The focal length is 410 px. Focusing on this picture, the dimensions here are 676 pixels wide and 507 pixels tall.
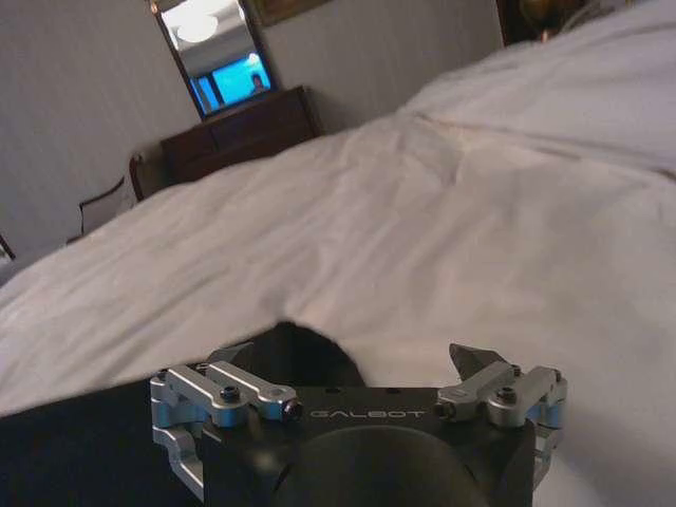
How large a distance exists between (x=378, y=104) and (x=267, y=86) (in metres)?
0.920

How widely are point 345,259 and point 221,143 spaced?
2.903 meters

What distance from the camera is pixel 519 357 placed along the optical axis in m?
0.225

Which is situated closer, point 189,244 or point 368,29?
point 189,244

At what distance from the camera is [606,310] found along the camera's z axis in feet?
0.755

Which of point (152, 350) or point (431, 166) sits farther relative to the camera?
point (431, 166)

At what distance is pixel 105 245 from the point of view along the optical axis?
1017mm

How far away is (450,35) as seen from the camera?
10.497ft

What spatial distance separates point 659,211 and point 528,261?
10.2cm

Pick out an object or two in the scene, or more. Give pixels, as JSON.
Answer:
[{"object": "black T-shirt", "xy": [306, 354]}]

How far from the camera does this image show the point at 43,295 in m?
0.756

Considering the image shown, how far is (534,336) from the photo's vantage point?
23.4cm

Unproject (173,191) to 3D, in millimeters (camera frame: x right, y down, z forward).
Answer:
(-621, -253, 1609)

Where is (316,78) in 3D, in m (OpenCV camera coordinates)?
(-0.137, -1.448, 3.355)

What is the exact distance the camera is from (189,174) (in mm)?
3177

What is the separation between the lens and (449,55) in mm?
3253

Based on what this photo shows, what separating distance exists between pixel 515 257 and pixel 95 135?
407.3cm

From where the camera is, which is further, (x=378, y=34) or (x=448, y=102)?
(x=378, y=34)
